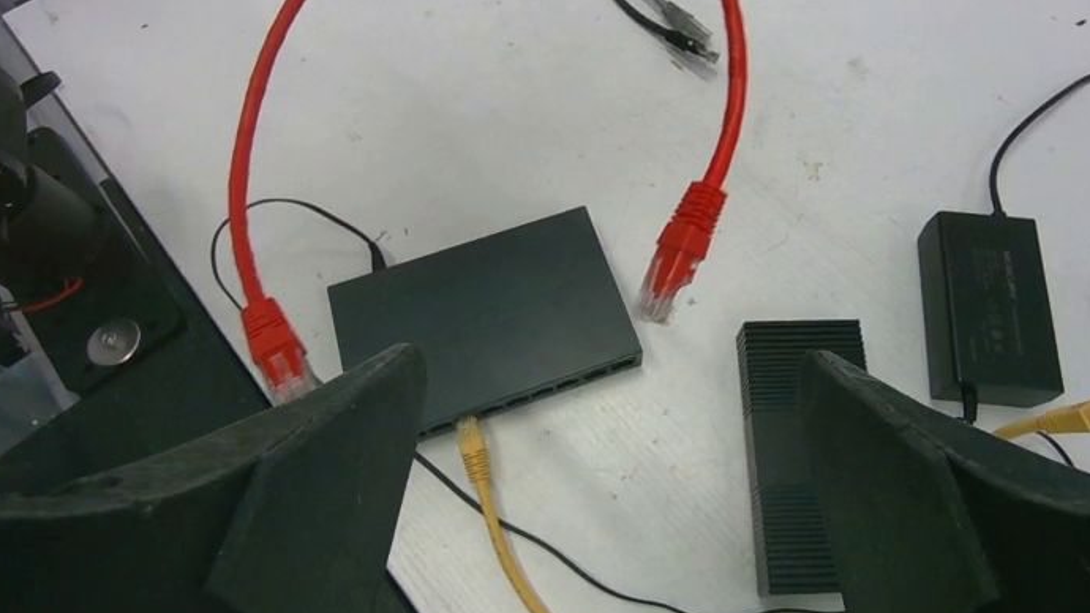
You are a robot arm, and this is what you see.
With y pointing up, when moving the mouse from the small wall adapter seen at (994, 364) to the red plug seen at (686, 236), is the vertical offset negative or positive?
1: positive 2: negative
1: positive
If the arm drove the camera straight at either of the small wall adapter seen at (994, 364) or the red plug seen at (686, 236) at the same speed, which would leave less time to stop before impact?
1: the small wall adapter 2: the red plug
2: the red plug
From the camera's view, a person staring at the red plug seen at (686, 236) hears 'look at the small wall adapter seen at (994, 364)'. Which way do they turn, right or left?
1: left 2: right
2: right
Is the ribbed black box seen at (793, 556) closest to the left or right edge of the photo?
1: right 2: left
1: right
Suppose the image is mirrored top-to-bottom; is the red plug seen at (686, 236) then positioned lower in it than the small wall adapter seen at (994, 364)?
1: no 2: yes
2: yes
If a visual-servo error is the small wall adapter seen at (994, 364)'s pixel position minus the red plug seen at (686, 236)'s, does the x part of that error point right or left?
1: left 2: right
2: right
